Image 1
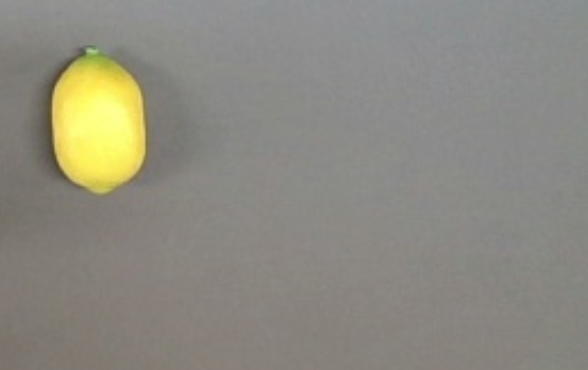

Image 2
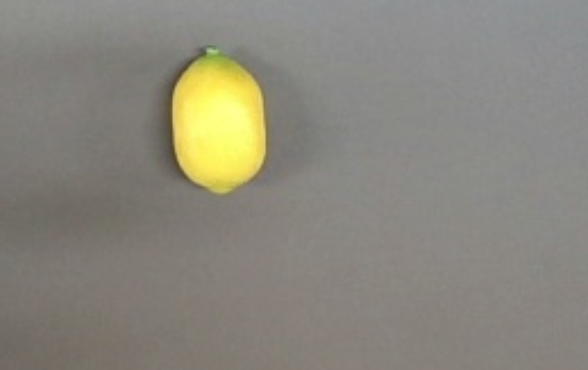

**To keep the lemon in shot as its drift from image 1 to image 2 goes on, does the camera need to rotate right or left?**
right

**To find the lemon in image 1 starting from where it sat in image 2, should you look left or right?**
left

